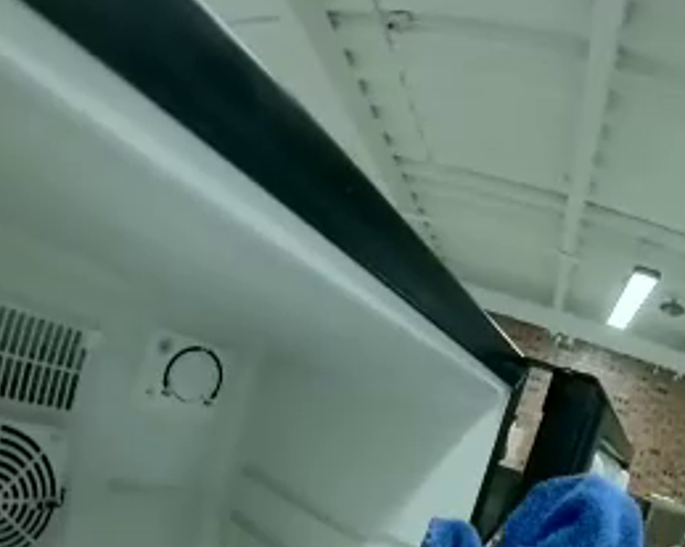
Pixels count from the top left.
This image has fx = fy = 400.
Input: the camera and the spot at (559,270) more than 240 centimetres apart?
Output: yes
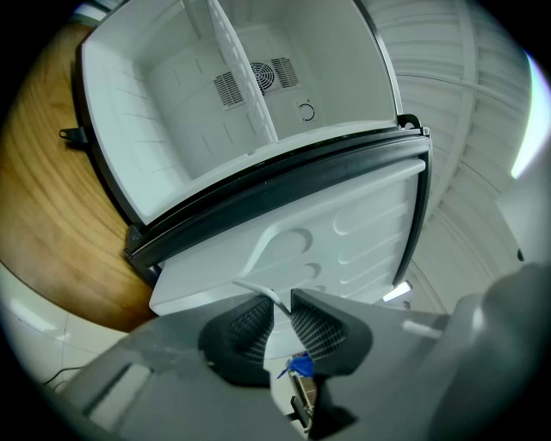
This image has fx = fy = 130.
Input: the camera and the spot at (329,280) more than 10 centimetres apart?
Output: yes
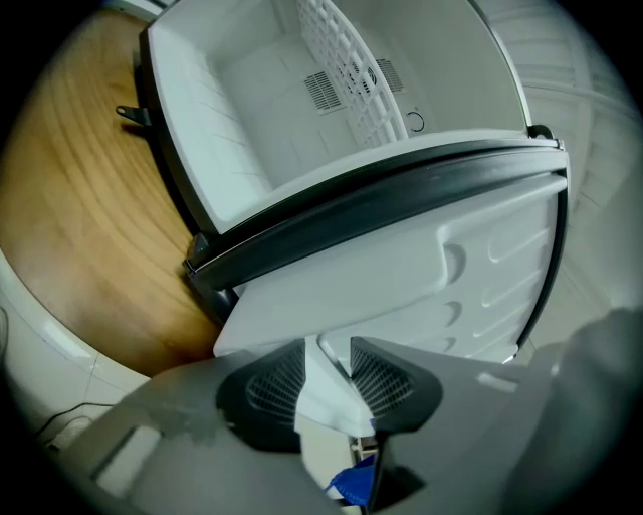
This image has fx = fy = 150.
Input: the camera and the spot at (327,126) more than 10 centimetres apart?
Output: yes
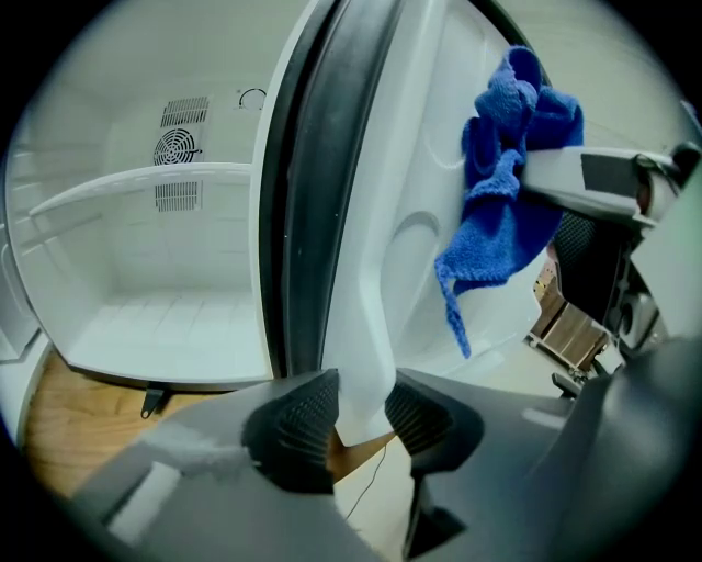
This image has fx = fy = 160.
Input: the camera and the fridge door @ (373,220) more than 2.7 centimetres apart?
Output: yes
